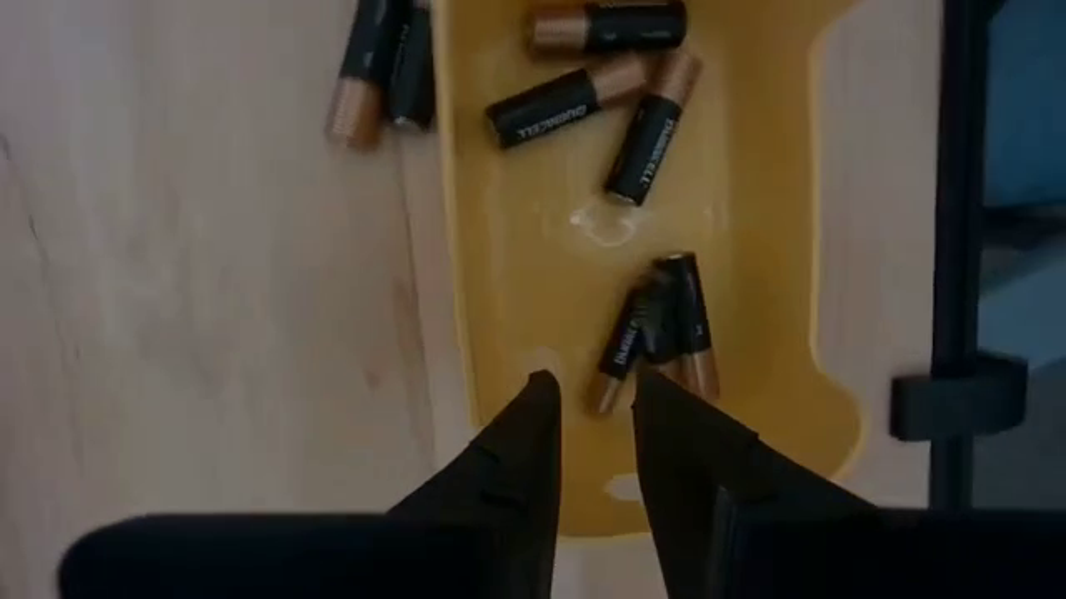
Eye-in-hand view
(1) To push the small dark cylindrical battery at (653,127) toward the black-and-copper battery at (353,130), should I put my hand on the left or right side of the small dark cylindrical battery at (653,127), as seen from the camera?
Solution: right
(2) If a pan meant to centre the black-and-copper battery at (353,130) went the right way but far too far, which edge of the view would the black-and-copper battery at (353,130) drift toward, left or right?
Solution: right
